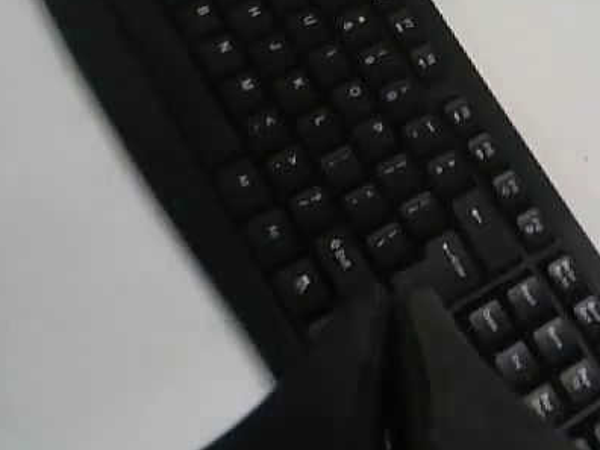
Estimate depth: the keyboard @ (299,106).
Roughly 30.9 centimeters.
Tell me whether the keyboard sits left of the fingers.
Yes.
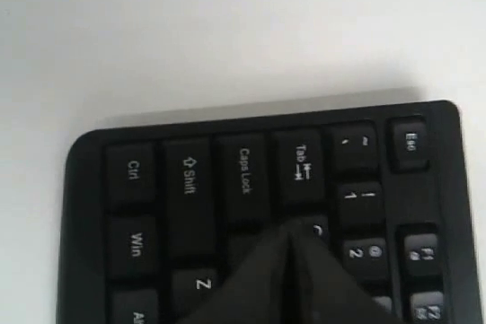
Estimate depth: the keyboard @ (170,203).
Roughly 14.7 centimeters.
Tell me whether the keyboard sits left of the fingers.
Yes.
